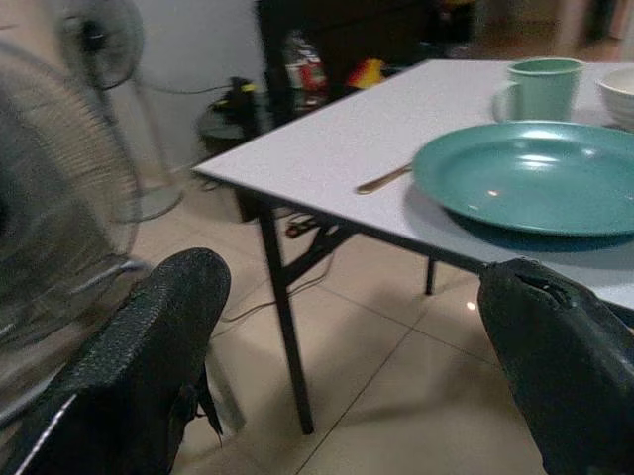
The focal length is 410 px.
Is the spot at pixel x=414, y=215 less than 30 inches away from where the picture was taken? Answer in JSON.
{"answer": true}
Between the spot at pixel x=562, y=249 and the spot at pixel x=403, y=326, how much farther out is the latter in inches? Answer in JSON.
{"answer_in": 30.2}
Estimate the true distance between the spot at pixel x=456, y=217 and the larger blurred fan at x=54, y=219. I need it in inches. Answer in JSON.
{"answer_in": 23.6}
